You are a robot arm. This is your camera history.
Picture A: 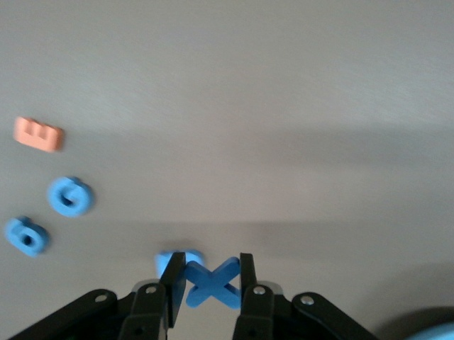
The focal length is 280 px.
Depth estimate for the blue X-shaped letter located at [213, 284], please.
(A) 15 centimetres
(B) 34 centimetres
(A) 15 centimetres
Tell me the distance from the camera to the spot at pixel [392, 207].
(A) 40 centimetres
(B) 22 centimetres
(B) 22 centimetres
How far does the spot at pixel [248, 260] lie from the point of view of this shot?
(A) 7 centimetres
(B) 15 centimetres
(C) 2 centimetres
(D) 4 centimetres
(B) 15 centimetres
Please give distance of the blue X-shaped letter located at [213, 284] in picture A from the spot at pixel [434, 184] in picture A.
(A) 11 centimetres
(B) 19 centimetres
(B) 19 centimetres
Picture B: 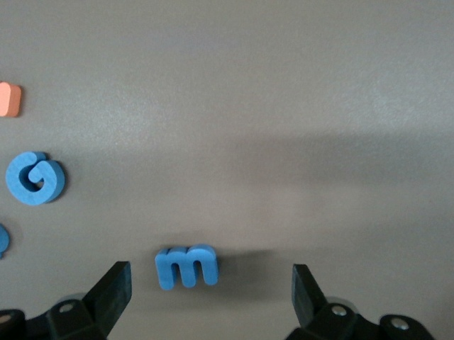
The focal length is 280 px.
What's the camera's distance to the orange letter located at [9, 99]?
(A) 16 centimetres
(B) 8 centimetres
(A) 16 centimetres
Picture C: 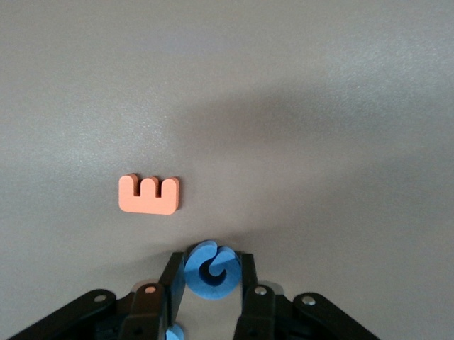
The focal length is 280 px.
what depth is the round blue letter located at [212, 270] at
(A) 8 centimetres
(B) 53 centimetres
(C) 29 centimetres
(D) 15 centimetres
(D) 15 centimetres
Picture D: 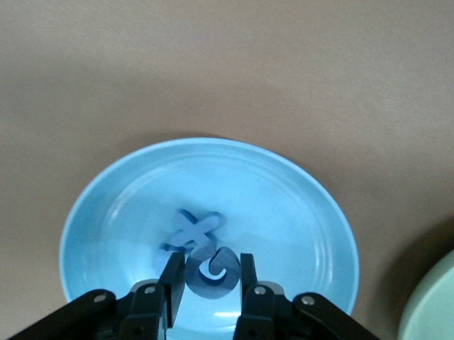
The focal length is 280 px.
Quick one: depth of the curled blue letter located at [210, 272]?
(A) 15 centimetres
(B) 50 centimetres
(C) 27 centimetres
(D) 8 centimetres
(A) 15 centimetres
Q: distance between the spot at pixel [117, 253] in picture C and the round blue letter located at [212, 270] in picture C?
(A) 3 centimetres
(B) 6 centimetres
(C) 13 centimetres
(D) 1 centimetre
(B) 6 centimetres
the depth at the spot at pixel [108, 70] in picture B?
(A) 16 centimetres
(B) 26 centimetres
(A) 16 centimetres
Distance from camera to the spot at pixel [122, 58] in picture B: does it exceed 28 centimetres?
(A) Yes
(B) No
(B) No
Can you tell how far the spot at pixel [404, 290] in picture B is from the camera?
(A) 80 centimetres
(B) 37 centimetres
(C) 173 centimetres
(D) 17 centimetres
(D) 17 centimetres
